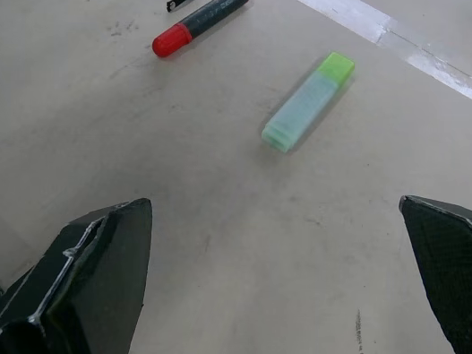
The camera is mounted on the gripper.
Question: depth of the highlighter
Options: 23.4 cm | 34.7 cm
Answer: 23.4 cm

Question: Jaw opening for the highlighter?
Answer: 2.2 cm

